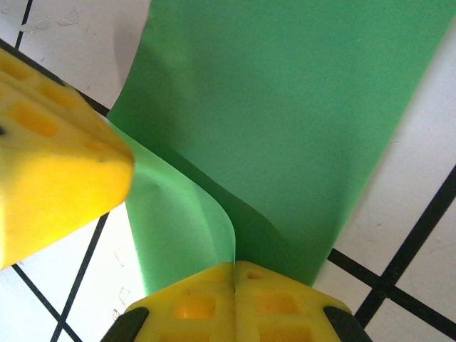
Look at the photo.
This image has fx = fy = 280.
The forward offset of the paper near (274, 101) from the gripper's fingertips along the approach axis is 2.3 cm.
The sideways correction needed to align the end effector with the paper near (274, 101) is 1.3 cm right.
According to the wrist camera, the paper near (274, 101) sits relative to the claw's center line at 5.3 cm up.
